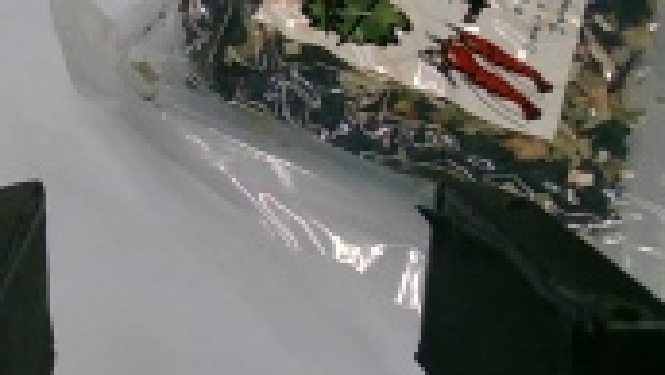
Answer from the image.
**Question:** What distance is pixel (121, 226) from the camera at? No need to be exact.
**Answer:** 23 centimeters

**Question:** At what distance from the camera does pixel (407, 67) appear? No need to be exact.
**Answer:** 27 centimeters

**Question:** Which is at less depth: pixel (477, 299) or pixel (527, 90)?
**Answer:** pixel (477, 299)

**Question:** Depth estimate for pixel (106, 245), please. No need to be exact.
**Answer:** 22 centimeters

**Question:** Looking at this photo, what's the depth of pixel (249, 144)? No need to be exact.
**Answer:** 25 centimeters

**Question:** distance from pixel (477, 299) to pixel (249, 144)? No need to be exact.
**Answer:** 16 centimeters

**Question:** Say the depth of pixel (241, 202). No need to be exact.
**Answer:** 24 centimeters

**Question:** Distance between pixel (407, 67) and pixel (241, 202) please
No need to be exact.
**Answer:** 7 centimeters

